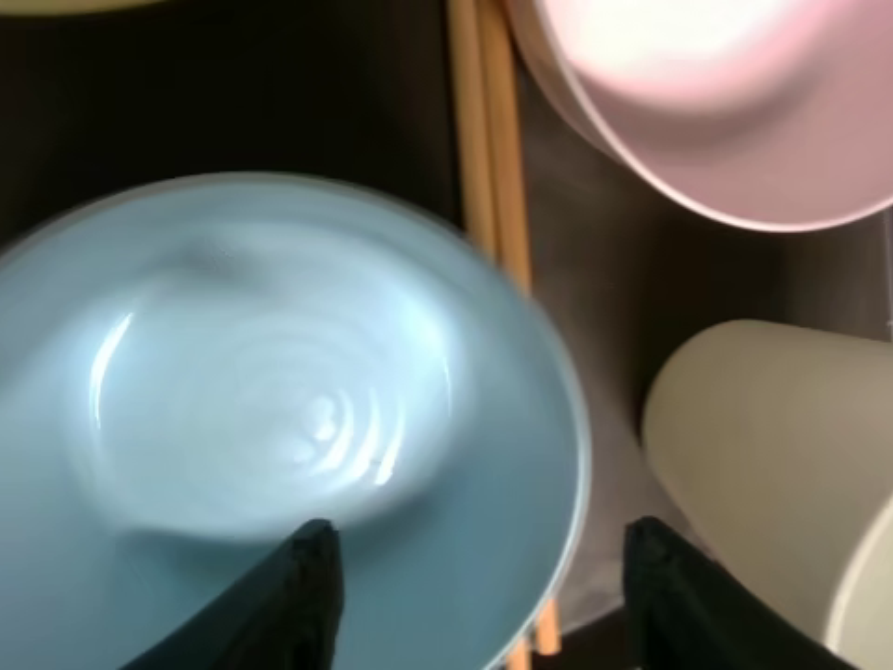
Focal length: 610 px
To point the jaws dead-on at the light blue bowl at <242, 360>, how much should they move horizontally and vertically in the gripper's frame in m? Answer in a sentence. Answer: You'd go 0.056 meters to the left and 0.004 meters up.
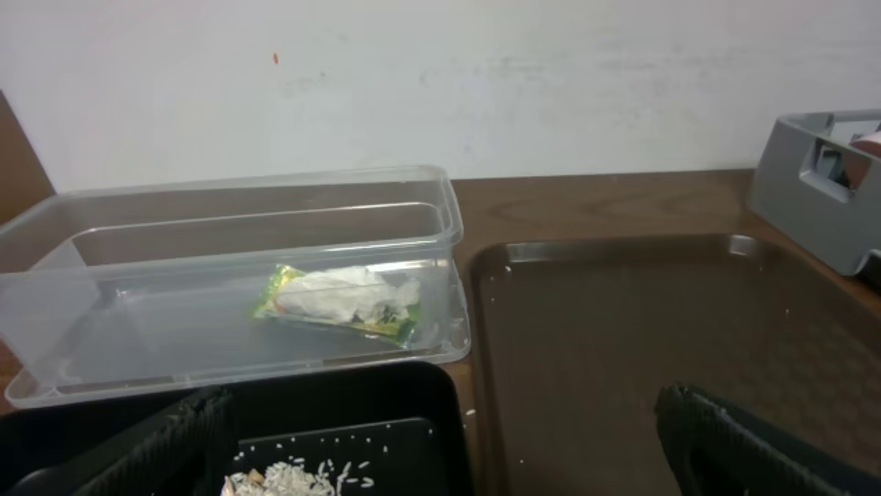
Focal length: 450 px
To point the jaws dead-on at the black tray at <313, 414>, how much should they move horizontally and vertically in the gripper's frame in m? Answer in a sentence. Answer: You'd go 0.080 meters to the left and 0.140 meters down.
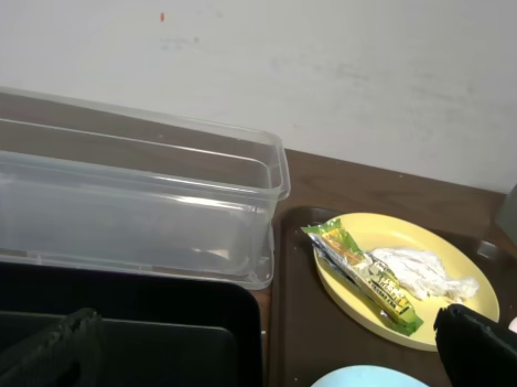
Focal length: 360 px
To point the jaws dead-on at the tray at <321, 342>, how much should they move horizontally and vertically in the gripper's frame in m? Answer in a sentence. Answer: You'd go 0.043 meters to the right and 0.160 meters down.
